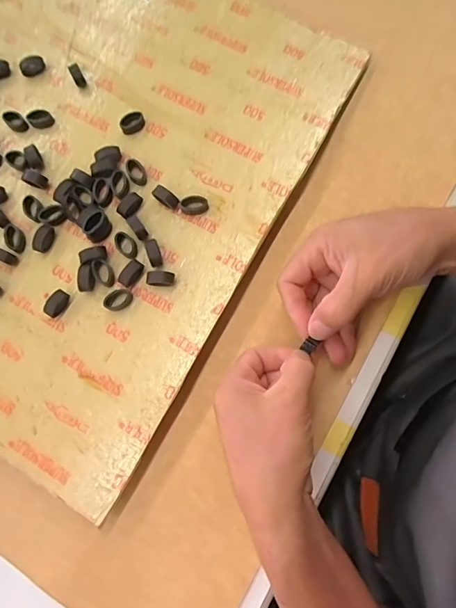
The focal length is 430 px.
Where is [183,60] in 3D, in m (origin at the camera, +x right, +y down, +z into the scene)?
(-0.040, -0.220, 0.385)

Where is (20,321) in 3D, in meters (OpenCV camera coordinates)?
(-0.164, 0.014, 0.337)

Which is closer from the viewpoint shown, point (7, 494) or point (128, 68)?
point (7, 494)

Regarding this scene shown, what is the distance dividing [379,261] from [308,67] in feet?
0.711

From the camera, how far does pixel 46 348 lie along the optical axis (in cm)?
33.2

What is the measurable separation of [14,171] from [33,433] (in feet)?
0.717

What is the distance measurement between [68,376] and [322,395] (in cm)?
19.5

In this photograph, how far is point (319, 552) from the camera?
0.821 feet

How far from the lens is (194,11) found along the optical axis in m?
0.397

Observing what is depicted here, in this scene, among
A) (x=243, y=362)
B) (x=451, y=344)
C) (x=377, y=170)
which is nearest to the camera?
(x=243, y=362)

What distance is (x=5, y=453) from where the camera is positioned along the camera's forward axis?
31.7 centimetres

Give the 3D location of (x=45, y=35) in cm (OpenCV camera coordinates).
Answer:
(-17.0, -24.9, 39.7)

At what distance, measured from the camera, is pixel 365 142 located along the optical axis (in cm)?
36.9

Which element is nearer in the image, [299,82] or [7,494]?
[7,494]

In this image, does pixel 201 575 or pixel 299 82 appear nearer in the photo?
pixel 201 575

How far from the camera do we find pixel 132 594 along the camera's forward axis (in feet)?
0.996

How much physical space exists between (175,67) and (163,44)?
29 millimetres

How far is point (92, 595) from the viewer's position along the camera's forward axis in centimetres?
30.5

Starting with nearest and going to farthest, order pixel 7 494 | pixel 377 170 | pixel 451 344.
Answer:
pixel 7 494, pixel 377 170, pixel 451 344

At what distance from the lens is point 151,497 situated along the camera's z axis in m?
0.324

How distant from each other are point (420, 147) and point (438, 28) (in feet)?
0.401

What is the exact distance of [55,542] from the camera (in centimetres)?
31.7

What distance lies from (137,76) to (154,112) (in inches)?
1.67
